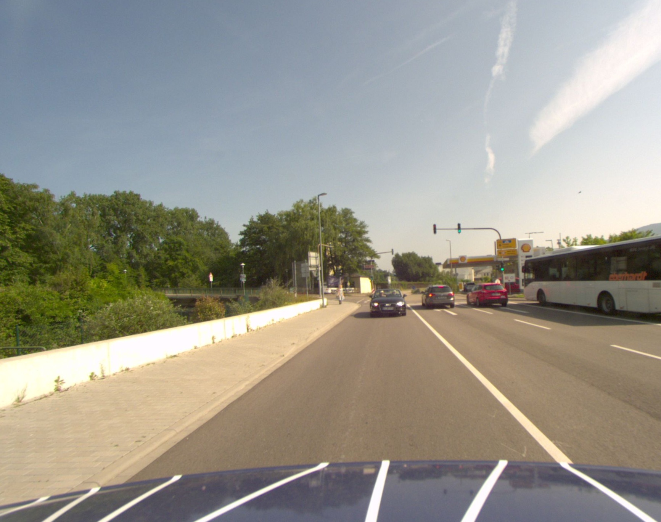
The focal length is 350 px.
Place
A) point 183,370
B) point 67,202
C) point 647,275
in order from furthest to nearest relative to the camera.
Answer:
point 67,202 → point 647,275 → point 183,370

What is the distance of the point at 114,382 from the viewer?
22.6 ft

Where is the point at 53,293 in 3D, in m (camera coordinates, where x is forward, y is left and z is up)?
(24.89, 16.93, -2.19)

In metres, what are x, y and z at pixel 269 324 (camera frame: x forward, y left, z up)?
(14.35, 2.29, -2.56)

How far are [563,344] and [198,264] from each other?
8059cm

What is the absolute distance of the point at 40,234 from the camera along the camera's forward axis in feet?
168

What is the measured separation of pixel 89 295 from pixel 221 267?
3807 cm

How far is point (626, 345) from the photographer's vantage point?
7331 millimetres

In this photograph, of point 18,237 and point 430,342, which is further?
point 18,237

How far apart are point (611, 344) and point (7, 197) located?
62223 mm

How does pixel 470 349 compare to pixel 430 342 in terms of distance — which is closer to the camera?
pixel 470 349

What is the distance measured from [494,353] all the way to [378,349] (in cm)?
290

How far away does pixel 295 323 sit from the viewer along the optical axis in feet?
51.6

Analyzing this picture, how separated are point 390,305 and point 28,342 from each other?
20233 millimetres

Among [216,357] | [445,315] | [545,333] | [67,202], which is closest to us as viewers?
[216,357]

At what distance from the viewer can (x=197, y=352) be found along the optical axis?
9410mm

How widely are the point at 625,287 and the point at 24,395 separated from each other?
16478 millimetres

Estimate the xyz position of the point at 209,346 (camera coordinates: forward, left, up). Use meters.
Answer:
(9.91, 3.15, -2.32)

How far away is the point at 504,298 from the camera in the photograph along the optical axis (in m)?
18.0

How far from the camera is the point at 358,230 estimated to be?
61.7 m

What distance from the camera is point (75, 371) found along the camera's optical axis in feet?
20.6

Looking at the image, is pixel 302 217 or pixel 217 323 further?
pixel 302 217

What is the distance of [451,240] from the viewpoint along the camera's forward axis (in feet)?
171
